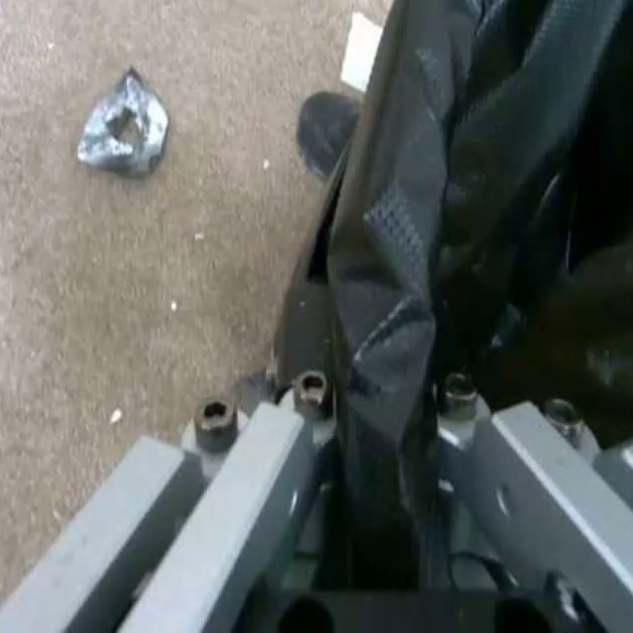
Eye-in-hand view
Give me the width of the wrinkled trash bag at (127, 126), please. (Unit: centimeters) No need to be exact. Leave out the unit.
Answer:
5
depth from camera for the wrinkled trash bag at (127, 126)
(Unit: centimeters) No need to be exact. Leave out the unit.
Answer:
35
